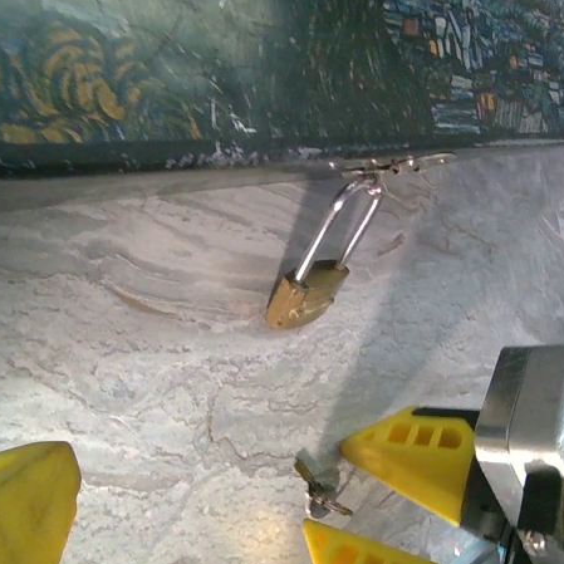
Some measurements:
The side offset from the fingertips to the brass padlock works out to 0.2 inches to the left.
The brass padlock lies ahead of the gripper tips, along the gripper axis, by 3.7 inches.
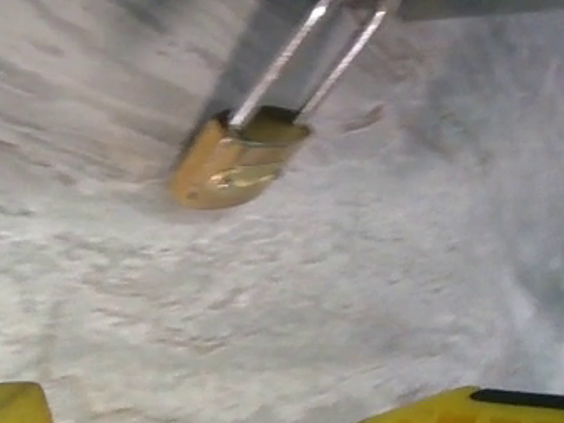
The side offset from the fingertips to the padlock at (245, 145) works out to 0.9 inches to the left.
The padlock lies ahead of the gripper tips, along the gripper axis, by 2.7 inches.
